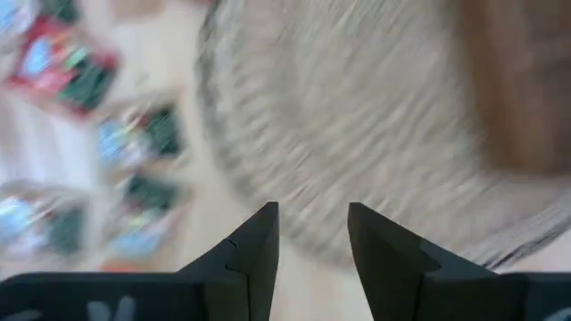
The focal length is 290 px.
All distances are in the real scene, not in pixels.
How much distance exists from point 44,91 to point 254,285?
0.279 m

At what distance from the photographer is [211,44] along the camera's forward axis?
24.0cm

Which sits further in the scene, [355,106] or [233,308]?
[355,106]

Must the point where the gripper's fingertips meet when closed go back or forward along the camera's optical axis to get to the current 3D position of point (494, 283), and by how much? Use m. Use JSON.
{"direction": "back", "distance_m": 0.068}

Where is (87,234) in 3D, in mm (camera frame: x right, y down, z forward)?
(-174, 62, 250)

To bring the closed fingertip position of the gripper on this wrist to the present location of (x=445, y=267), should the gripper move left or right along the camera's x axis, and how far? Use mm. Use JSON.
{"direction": "right", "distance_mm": 23}

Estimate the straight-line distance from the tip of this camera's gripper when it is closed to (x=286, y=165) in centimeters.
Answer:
13.6

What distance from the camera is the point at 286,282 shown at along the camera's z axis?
0.826 feet

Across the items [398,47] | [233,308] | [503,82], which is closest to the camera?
[233,308]

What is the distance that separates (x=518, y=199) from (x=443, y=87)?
11.5cm

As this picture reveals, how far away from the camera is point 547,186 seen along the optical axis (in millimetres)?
242

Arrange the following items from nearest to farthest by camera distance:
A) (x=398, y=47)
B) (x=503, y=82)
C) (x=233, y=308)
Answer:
(x=233, y=308) → (x=503, y=82) → (x=398, y=47)

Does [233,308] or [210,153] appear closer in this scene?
[233,308]

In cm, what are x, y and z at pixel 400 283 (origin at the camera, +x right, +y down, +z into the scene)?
(2.7, 2.8, 6.8)

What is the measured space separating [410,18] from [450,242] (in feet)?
0.626

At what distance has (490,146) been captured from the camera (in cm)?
22.8

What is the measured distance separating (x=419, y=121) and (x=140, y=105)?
23.5 centimetres

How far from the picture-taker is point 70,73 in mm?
240

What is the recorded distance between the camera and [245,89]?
242 mm

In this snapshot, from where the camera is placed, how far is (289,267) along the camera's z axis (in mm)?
251

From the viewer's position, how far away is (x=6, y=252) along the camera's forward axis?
248mm

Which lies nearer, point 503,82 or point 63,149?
point 503,82

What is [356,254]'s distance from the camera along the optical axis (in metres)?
0.096

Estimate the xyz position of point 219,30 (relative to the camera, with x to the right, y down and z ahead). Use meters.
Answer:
(-0.056, -0.110, 0.239)

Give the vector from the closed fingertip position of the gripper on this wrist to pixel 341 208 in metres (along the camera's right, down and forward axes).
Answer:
(0.035, 0.019, 0.135)

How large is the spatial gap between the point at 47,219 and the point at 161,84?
0.498 feet

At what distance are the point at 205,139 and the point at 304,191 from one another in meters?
0.095
